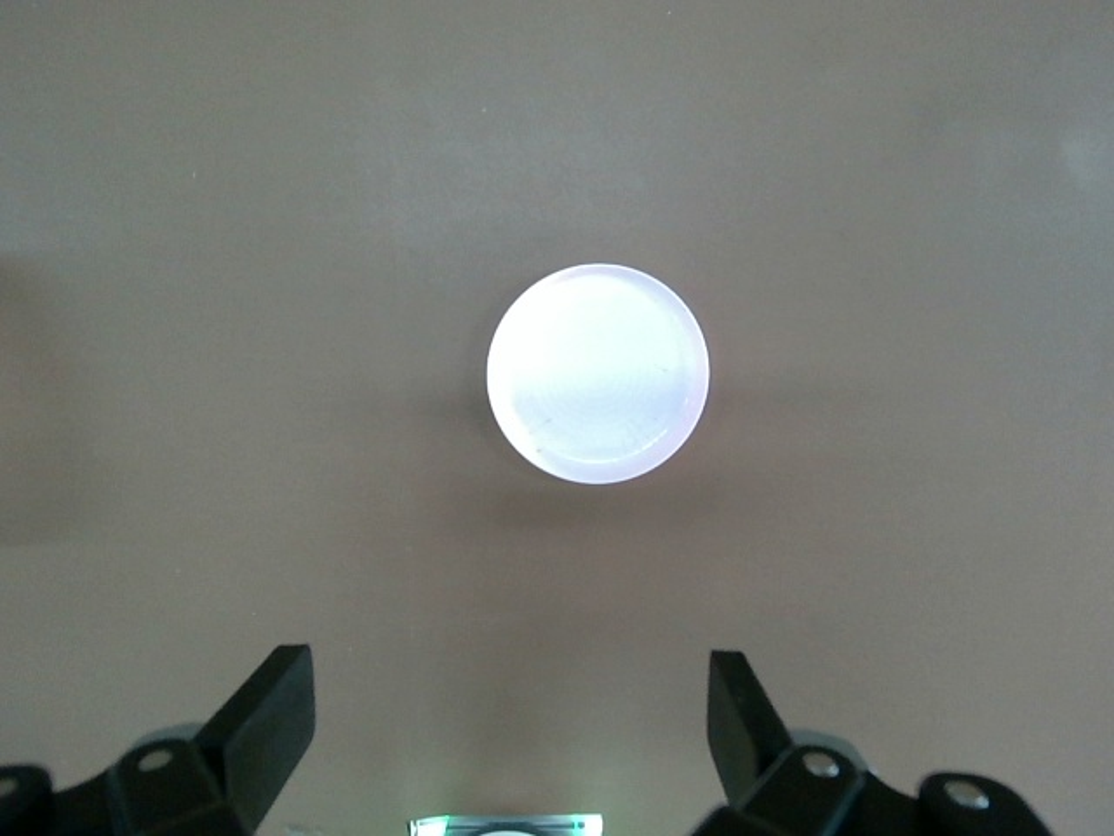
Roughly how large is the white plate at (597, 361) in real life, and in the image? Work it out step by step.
Real size ≈ 18.3 cm
Edges: (488, 374), (707, 374)
Apparent size = 707 − 488 = 219 px
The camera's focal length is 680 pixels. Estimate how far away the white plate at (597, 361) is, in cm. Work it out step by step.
Distance from the camera = focal length × real size ÷ apparent size = 680 × 18.3 ÷ 219 = 56.8 cm
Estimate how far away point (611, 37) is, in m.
0.519
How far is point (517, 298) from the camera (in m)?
0.563
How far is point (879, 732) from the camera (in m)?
0.644
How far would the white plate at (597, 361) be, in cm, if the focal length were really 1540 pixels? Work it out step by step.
Distance from the camera = focal length × real size ÷ apparent size = 1540 × 18.3 ÷ 219 = 128.7 cm
